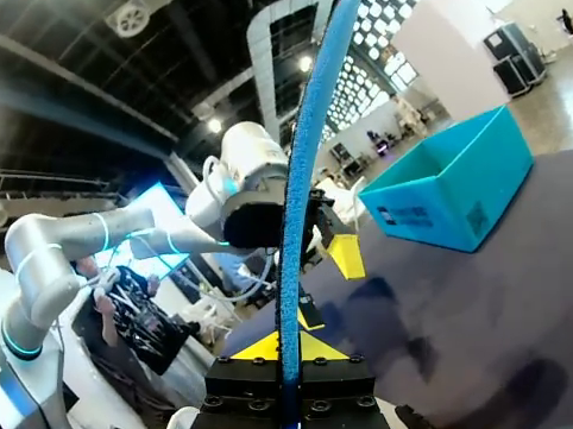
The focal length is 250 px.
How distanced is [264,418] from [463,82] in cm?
610.0

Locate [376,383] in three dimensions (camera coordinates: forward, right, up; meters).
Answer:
(0.248, 0.114, -0.210)

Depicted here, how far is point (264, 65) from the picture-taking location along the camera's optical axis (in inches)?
228.88

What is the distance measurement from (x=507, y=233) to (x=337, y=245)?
309 millimetres

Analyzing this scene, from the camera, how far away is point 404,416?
119 mm

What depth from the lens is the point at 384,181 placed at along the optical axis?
67.5 cm

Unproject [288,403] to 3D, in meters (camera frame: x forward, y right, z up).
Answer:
(0.075, 0.000, -0.071)

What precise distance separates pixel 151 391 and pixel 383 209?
282.2cm

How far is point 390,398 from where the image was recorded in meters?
0.210

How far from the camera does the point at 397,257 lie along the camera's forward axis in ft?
1.661

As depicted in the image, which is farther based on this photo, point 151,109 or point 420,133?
point 420,133

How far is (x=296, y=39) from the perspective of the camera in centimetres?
569.1

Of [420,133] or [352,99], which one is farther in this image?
[352,99]

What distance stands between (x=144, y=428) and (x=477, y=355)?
3.276m

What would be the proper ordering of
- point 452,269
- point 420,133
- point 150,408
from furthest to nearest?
point 420,133 → point 150,408 → point 452,269

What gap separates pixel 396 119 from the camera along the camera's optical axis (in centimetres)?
641.4

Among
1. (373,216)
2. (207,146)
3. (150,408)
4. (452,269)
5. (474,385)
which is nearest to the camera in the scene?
(474,385)

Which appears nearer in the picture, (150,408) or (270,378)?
(270,378)

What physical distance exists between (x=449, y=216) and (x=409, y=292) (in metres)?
0.144

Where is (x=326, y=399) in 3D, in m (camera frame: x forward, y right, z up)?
(0.063, 0.013, -0.059)

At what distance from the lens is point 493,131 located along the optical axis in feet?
1.046

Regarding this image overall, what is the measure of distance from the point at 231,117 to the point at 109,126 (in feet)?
11.671

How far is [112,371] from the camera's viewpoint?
75.73 inches
